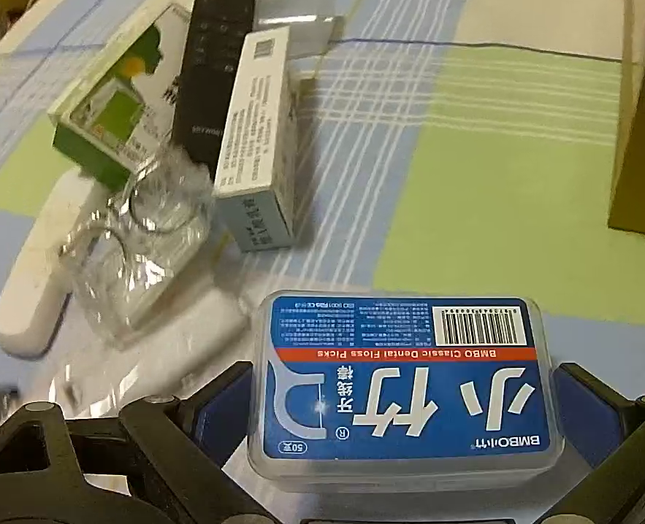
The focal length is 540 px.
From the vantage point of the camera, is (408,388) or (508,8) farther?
(508,8)

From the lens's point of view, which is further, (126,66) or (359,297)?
(126,66)

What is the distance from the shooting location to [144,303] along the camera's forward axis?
8.46 inches

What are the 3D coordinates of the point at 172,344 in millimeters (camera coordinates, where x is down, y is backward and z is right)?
(33, -216, -61)

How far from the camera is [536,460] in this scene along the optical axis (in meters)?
0.113

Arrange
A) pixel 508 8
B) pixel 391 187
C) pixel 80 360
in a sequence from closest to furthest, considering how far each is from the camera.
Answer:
pixel 80 360
pixel 391 187
pixel 508 8

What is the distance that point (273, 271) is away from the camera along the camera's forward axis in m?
0.237

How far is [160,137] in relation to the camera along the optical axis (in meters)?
0.274

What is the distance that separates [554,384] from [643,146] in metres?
0.102

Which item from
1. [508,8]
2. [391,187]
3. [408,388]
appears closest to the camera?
[408,388]

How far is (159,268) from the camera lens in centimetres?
21.9

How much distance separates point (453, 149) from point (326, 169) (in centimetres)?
6.2

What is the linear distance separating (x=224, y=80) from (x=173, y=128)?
38mm

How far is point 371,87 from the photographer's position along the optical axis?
0.961 ft

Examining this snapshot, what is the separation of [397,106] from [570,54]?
109 millimetres

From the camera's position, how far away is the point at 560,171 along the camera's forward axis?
23.1cm

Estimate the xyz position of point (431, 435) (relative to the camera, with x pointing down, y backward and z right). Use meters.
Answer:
(0.039, -0.117, 0.024)

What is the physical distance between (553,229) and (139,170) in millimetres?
194

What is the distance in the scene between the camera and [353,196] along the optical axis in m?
0.251

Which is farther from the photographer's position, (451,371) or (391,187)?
(391,187)

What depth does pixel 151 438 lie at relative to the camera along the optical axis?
3.23 inches

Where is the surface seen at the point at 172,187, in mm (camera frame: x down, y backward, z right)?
(-31, -230, -66)

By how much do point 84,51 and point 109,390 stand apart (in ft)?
1.073
